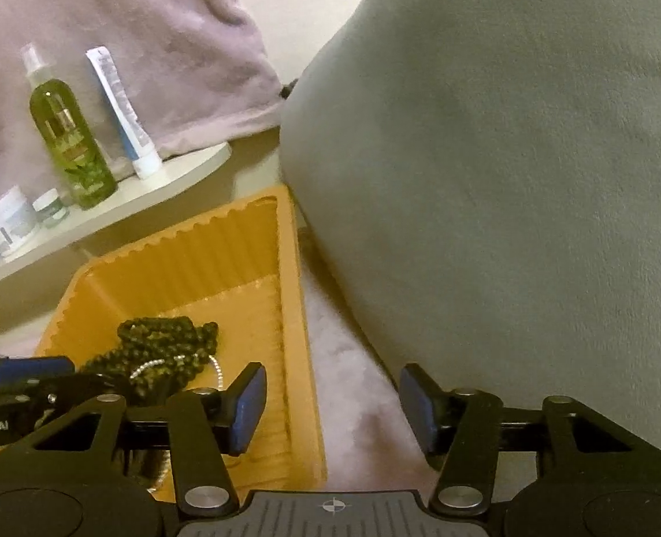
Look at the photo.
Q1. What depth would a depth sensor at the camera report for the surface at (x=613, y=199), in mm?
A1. 104

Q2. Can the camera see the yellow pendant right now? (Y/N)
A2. N.

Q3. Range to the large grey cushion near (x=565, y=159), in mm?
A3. 111

